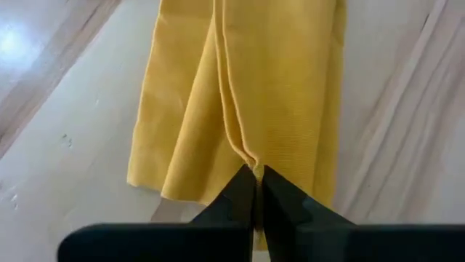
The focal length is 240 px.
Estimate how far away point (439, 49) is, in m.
0.156
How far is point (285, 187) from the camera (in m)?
0.080
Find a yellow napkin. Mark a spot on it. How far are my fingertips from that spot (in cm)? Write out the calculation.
Where the fingertips would meet: pixel (256, 174), depth ≈ 11.0 cm
Yellow napkin: pixel (223, 73), depth ≈ 12.3 cm
Ahead = object depth - fingertip depth = 12.3 - 11.0 = 1.3 cm
Right of the fingertips ≈ -1.6 cm
Down from the fingertips ≈ -5.0 cm
Straight-line distance = √(ahead² + right² + down²) = √(1.3² + (-1.6)² + (-5.0)²) = 5.4 cm
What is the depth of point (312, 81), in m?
0.128
